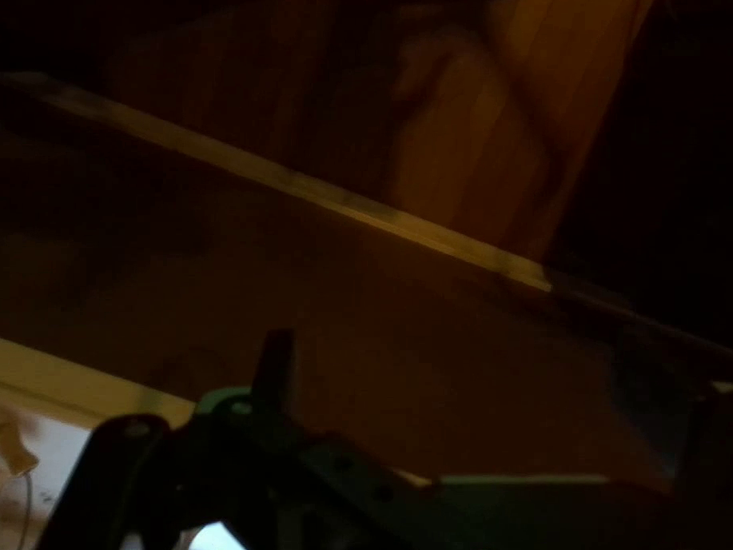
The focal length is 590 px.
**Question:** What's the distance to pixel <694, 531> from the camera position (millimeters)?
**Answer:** 76

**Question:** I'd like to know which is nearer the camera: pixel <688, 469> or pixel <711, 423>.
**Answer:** pixel <688, 469>

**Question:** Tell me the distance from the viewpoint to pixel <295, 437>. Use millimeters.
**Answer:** 105

